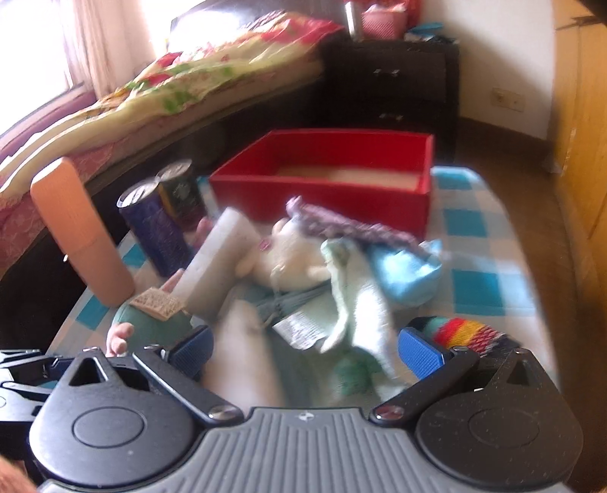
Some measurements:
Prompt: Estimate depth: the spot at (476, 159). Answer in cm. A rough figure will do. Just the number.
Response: 97

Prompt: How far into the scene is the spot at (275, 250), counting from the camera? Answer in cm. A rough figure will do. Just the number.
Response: 23

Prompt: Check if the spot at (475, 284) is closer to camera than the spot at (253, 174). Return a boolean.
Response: True

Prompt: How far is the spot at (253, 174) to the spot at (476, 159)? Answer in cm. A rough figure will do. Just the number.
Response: 100

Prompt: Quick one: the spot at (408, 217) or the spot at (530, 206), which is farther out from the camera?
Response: spot at (530, 206)

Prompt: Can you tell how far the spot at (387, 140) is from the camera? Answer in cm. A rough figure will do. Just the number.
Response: 40

